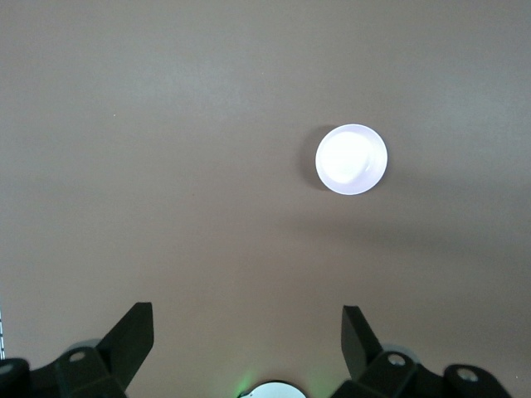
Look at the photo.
the pink bowl, width
No need to be exact.
Answer: 12 cm
